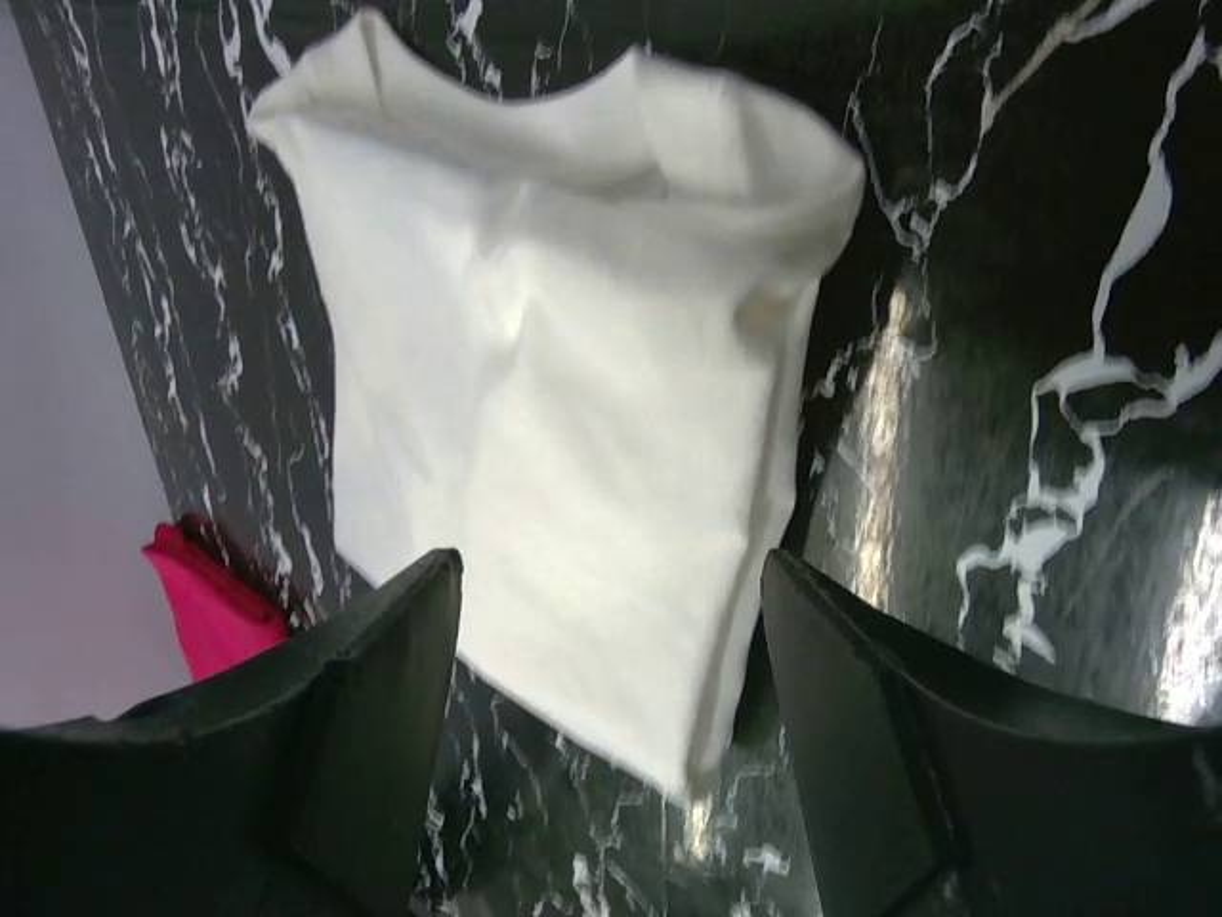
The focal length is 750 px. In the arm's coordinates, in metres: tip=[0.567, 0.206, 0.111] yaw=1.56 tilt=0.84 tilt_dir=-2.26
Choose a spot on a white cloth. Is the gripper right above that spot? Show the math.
White cloth: at (569, 277)
Spot straight below the gripper: (803, 455)
Offset right in the image ≈ -0.058 m
Offset up in the image ≈ 0.045 m
Image right, in the arm's axes = (cos(yaw), sin(yaw)) = (cos(1.56), sin(1.56)) = (0.011, 1.000)
Image up, in the arm's axes = (-sin(yaw), cos(yaw)) = (-1.000, 0.011)
Move = offset right × image right + offset up × image up = -0.058 × (0.011, 1.000) + 0.045 × (-1.000, 0.011) = (-0.046, -0.058) m
New position = tip + move = (0.567, 0.206) + (-0.046, -0.058) = (0.521, 0.148) m
Length of the move = √((-0.046)² + (-0.058)²) = 0.074 m
Lined up (within 0.02 m)? 0.074 ≥ 0.02, so no
